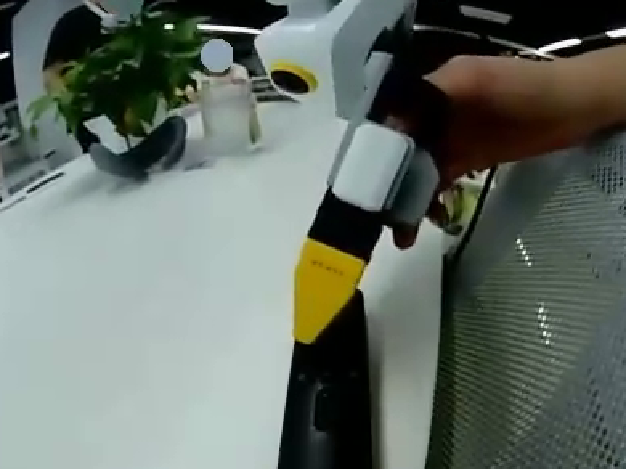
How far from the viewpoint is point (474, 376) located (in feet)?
0.50

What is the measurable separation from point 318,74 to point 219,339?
0.15 metres

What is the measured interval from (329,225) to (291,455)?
8.8 cm

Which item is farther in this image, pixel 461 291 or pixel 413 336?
pixel 461 291

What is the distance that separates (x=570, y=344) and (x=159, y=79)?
641 mm

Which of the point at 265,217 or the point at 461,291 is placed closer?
the point at 461,291

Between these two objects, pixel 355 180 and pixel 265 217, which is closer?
pixel 355 180

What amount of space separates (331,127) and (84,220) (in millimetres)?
544

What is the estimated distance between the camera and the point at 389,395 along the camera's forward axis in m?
0.14

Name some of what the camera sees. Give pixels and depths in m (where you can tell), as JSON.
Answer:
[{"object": "clear bottle", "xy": [227, 106]}, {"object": "white counter", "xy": [69, 371], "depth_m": 0.165}, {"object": "potted plant", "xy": [126, 82], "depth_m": 0.486}, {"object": "dark remote", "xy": [325, 444], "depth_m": 0.104}]

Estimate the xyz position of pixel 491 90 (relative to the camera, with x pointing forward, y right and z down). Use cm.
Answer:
(13.9, 8.3, -7.5)

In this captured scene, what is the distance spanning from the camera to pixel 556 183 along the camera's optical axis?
0.16 meters

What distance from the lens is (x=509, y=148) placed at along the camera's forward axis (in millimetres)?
157

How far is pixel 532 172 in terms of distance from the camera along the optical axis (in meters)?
0.19

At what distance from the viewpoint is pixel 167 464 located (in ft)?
0.38

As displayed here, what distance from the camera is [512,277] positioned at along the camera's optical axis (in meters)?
0.17

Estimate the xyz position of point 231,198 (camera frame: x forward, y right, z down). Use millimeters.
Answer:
(387, -93, -44)

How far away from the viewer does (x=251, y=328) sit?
195 mm
